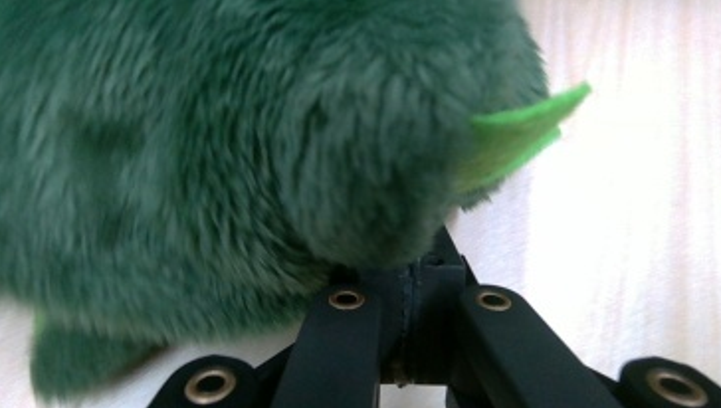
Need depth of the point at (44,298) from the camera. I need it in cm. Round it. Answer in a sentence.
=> Along the camera's viewing axis, the point at (44,298) is 8 cm out.
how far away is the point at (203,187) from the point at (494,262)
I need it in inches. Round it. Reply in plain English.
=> Straight-line distance, the point at (494,262) to the point at (203,187): 3 in.
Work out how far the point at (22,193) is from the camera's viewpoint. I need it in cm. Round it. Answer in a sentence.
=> The point at (22,193) sits 8 cm from the camera.
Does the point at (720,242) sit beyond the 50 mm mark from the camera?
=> Yes.
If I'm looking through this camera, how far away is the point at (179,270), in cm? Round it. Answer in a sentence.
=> The distance from the camera to the point at (179,270) is 8 cm.
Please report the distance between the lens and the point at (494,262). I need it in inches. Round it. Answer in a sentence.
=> The point at (494,262) sits 5 in from the camera.
